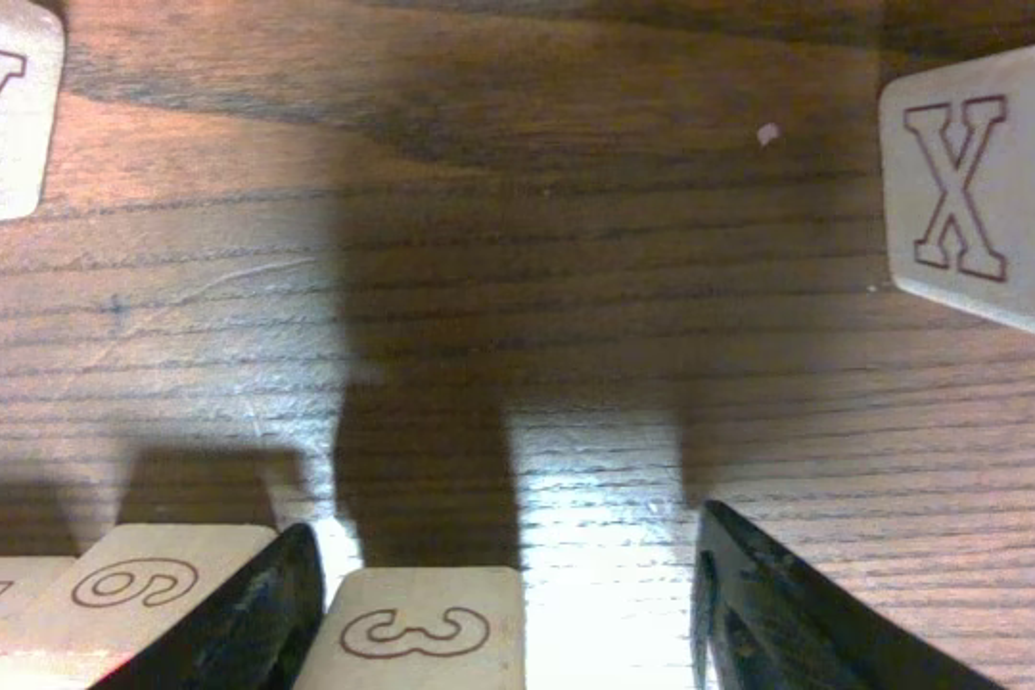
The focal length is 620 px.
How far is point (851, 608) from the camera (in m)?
0.06
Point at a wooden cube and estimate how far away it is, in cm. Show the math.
Pixel: (993, 121)
Opposite edges: (995, 56), (995, 319)
Size in the image = 319 - 56 = 263 px
True size ≈ 2.8 cm
Depth = focal length × true size / size in the image = 620 × 2.8 / 263 = 6.6 cm
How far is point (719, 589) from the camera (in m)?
0.08
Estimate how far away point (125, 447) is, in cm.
10.4
